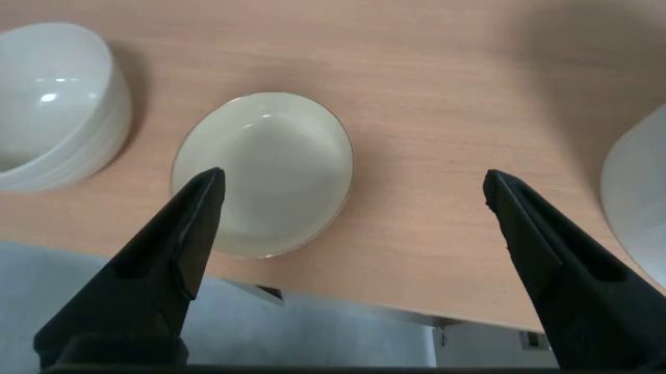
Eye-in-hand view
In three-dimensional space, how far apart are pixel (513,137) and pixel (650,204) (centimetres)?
10.9 cm
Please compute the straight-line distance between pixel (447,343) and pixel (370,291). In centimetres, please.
55.0 cm
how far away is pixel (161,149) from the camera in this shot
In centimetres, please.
29.5 cm
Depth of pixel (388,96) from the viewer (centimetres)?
30.6 cm
